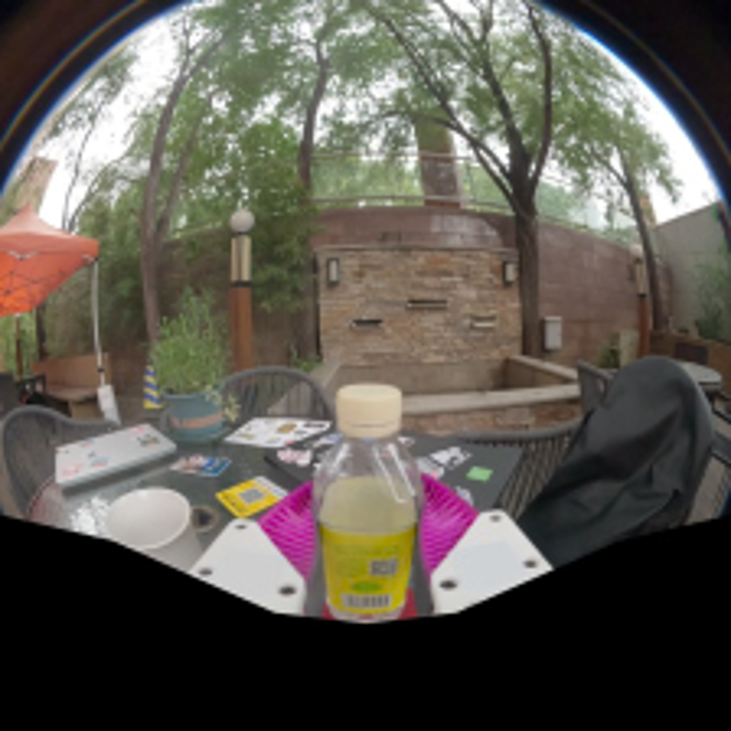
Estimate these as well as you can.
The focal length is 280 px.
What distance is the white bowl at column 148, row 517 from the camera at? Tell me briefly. Approximately 0.16 m.
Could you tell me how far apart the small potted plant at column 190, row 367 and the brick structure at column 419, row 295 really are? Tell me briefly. 3.00 m
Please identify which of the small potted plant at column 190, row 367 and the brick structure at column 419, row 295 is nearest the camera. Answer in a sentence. I'd say the small potted plant.
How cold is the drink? Can't tell from a photo.
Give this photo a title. Bottle on a Patio Table
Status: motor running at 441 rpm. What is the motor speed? 441 rpm
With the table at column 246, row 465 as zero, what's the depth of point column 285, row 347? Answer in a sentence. It's 2.63 m farther away.
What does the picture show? A capped bottle with a yellow label stands in front of a cluttered outdoor table, with chairs, trees and a stone wall behind.
